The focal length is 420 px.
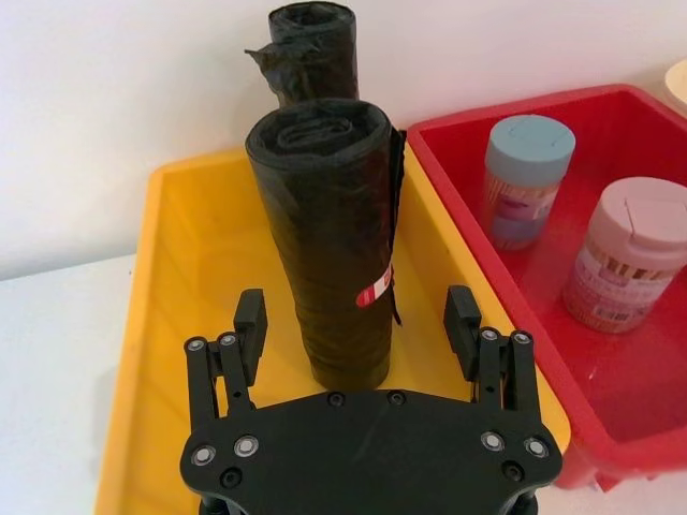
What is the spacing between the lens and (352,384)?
0.755 feet

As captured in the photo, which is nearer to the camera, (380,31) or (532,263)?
(380,31)

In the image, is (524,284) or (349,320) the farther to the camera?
(524,284)

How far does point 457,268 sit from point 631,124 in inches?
8.55

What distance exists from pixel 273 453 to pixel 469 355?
77mm

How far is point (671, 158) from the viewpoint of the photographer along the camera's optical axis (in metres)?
0.292

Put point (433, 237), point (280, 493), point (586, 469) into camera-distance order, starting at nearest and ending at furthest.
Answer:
point (280, 493) → point (586, 469) → point (433, 237)

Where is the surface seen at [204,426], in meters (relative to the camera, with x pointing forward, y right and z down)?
(0.108, -0.036, 0.043)

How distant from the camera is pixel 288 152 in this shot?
13.3 cm

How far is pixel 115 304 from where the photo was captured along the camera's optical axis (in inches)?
12.42

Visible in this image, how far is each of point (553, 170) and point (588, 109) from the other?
4.34 inches

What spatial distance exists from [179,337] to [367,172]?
17.2 centimetres

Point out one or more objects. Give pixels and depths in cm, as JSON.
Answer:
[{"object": "garbage bag", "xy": [327, 235], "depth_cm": 14.4}]

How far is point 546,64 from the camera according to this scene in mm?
311

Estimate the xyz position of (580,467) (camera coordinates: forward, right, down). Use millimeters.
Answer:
(181, 103, 91)

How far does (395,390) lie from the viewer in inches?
4.57

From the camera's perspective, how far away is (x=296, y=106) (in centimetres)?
14.7

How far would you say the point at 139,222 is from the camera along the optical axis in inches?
13.34
